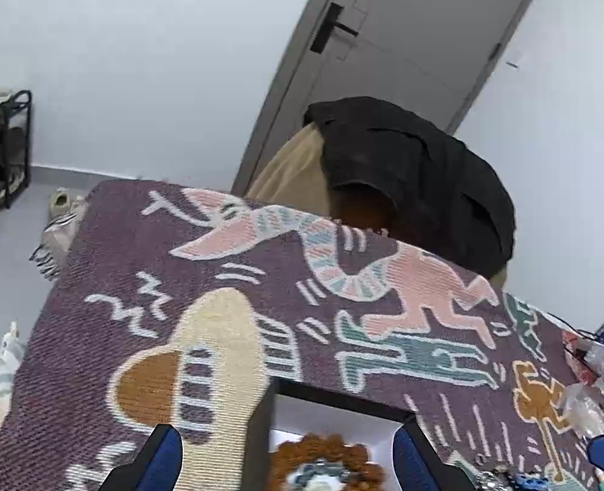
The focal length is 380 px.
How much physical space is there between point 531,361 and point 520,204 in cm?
98.1

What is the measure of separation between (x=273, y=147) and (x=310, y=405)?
1.58m

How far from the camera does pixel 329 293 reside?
39.7 cm

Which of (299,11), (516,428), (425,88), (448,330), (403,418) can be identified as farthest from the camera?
(425,88)

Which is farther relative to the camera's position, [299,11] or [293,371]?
[299,11]

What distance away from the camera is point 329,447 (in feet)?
0.73

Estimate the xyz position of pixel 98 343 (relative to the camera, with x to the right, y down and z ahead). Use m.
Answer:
(-0.146, 0.064, 0.234)

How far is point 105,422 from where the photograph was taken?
191 millimetres

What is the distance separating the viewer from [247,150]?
5.474 ft

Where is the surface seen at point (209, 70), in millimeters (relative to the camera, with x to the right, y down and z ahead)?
(-368, -751, 1424)

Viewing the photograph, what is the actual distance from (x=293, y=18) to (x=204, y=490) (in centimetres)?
159.6

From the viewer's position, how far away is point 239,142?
1652mm

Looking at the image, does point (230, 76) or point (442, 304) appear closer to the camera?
point (442, 304)

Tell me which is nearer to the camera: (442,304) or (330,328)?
(330,328)

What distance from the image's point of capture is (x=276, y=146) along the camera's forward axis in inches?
66.45

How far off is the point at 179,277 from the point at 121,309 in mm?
69

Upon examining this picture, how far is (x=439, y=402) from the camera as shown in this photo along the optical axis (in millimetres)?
329

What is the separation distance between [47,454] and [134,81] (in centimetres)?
157.7

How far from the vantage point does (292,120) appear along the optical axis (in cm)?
161.9

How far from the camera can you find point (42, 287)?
3.606ft

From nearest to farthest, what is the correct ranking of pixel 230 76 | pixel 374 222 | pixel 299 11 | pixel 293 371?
pixel 293 371 → pixel 374 222 → pixel 299 11 → pixel 230 76

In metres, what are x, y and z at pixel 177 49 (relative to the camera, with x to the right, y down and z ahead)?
(-0.484, -0.835, 1.339)

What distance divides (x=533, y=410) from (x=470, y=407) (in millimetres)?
135
